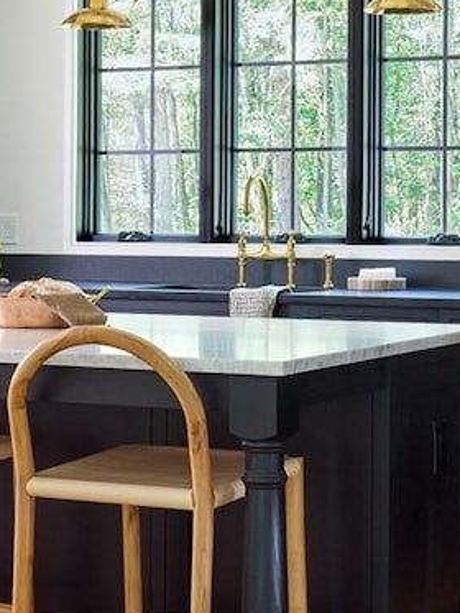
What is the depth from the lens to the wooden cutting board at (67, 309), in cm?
366.6
